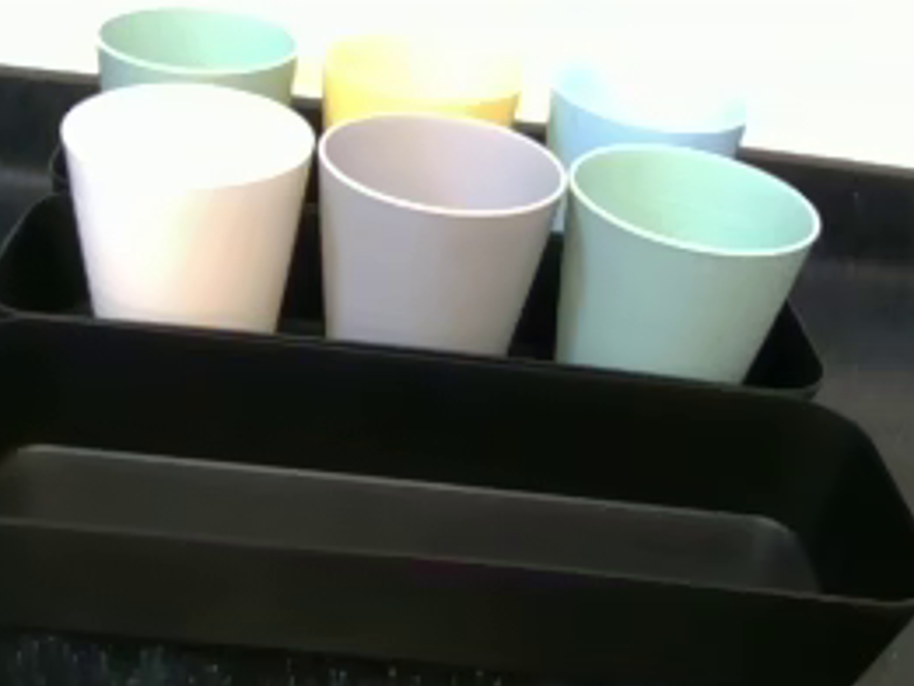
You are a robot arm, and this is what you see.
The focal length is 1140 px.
**Question:** From which side should air be blown at the black tray at (173, 484) to move it toward the photo's middle, right or left?
**Answer:** Left

**Question:** In this frame rotated by 180 degrees, is the white cup at (187, 152) to the right or left of the yellow cup at (446, 64)?
**Answer:** Right

**Question:** Would a robot be mistaken if it reported that the white cup at (187, 152) appears left of the yellow cup at (446, 64) in the camera image?
**Answer:** No

